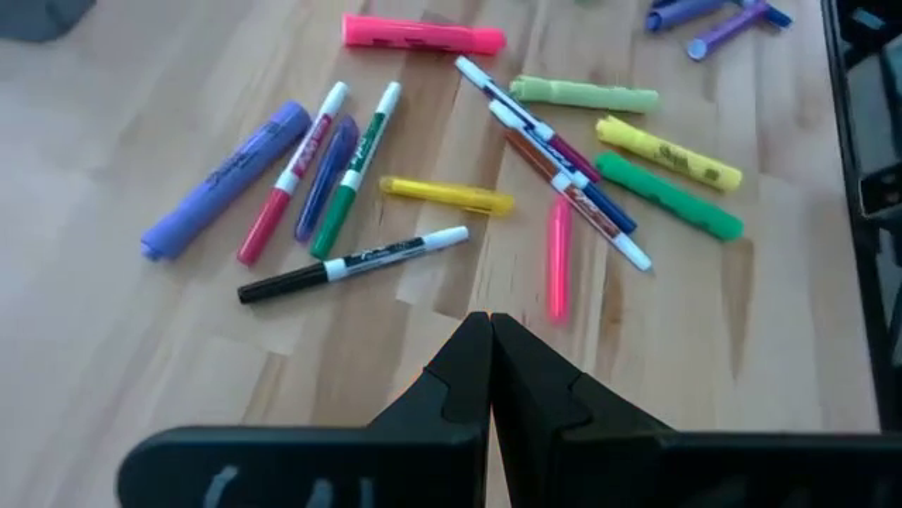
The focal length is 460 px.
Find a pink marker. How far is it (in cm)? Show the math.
Position in the image: (368, 30)
Opposite edges: (343, 29), (505, 44)
Size in pixels = sqrt((505 - 343)**2 + (44 - 29)**2) = 163 px
True size ~ 11.9 cm
Distance from the camera = focal length * true size / size in pixels = 460 * 11.9 / 163 = 33.6 cm
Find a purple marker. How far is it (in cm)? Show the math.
Position in the image: (171, 234)
Opposite edges: (147, 258), (305, 111)
Size in pixels = sqrt((305 - 147)**2 + (258 - 111)**2) = 216 px
True size ~ 12.1 cm
Distance from the camera = focal length * true size / size in pixels = 460 * 12.1 / 216 = 25.8 cm
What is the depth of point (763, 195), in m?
0.378
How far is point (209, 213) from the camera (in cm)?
25.0
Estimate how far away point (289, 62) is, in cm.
30.6
